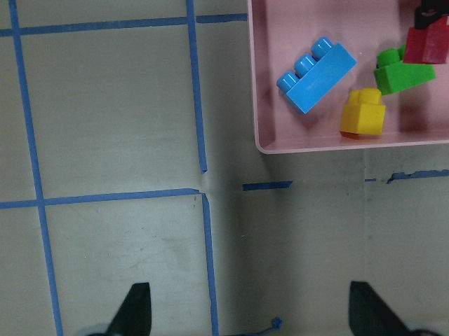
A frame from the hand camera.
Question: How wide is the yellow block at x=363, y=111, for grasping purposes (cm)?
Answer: 5.6

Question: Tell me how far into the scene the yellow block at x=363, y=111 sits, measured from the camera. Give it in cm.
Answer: 40.6

